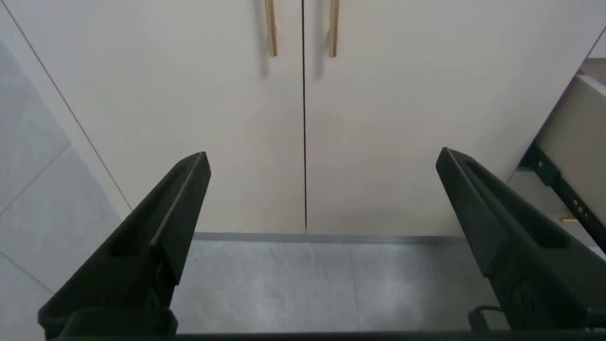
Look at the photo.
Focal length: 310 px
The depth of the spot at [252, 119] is 50 centimetres.
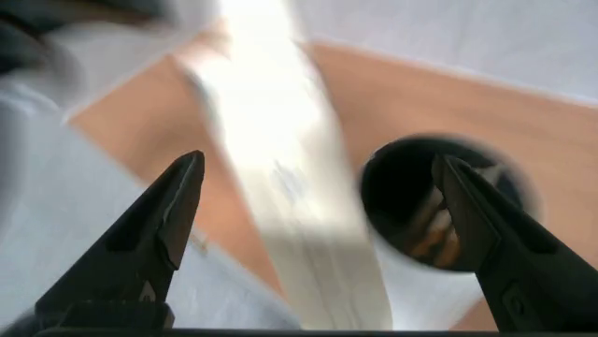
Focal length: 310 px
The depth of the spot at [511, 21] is 51 centimetres.
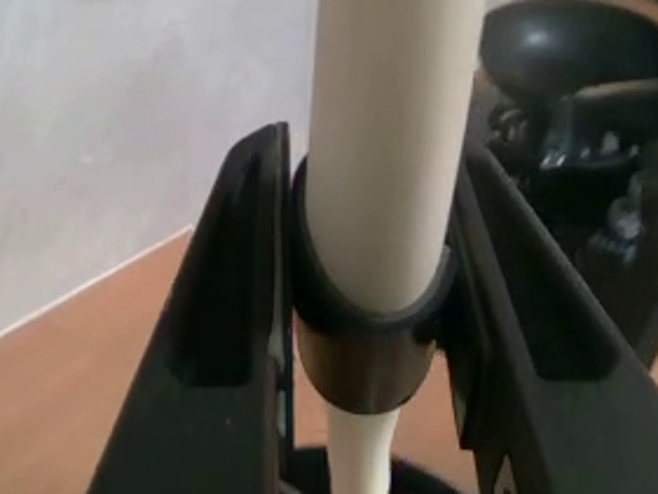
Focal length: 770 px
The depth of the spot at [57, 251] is 71 centimetres.
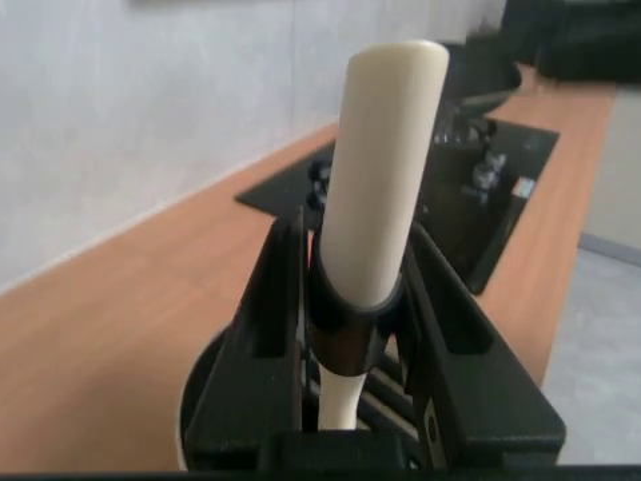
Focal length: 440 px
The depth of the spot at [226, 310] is 48 centimetres.
